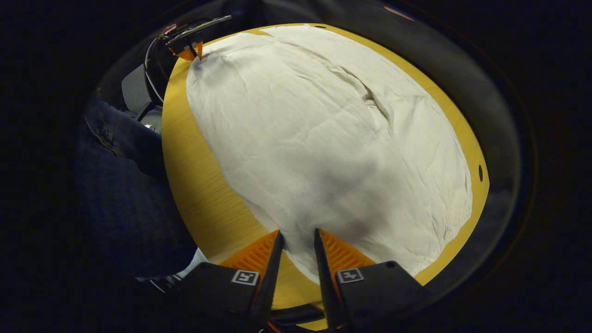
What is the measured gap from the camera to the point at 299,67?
0.584 ft

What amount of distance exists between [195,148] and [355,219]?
211 millimetres

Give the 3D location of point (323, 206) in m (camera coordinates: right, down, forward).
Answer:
(0.026, 0.041, 0.141)

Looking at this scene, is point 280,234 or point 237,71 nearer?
point 280,234

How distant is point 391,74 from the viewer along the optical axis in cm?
18.7

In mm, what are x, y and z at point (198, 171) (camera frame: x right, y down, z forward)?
(-118, 2, 150)

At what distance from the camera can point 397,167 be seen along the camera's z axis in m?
0.15

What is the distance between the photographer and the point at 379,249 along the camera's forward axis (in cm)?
12.7

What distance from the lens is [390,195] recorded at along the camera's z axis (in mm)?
140

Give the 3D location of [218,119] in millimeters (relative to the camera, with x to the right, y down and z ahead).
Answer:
(-101, -73, 160)

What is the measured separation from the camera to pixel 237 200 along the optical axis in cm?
14.6

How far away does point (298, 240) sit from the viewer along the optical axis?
134 millimetres

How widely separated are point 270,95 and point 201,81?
15.3 cm

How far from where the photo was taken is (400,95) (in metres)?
0.17

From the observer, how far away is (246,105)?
16.3cm

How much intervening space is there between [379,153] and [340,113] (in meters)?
0.07

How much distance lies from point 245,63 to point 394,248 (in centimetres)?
38.6

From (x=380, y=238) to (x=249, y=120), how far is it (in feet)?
0.71

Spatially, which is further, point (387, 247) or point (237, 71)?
point (237, 71)

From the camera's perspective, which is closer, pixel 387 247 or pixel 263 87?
pixel 387 247

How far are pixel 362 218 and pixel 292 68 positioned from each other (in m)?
0.25
